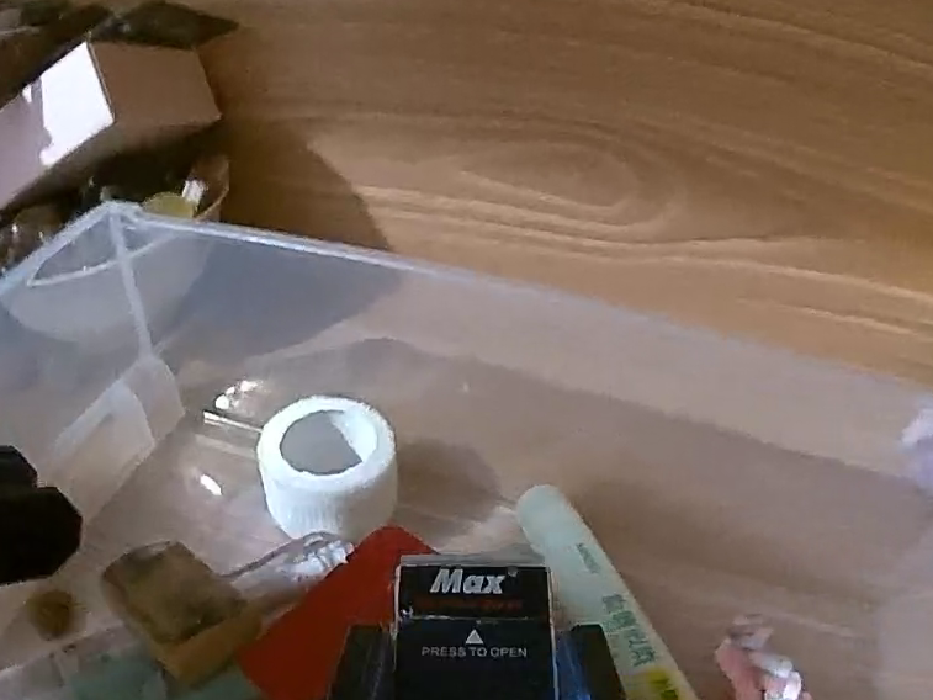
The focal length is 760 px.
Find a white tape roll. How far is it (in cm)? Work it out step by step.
Position in the image: (327, 454)
Edge pixels: (259, 468), (396, 468)
Apparent span = 396 − 259 = 137 px
Actual span ≈ 3.7 cm
Depth = focal length × actual span / apparent span = 760 × 3.7 / 137 = 20.5 cm
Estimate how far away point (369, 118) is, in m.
0.268
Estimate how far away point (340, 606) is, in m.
0.172
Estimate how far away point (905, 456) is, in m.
0.170
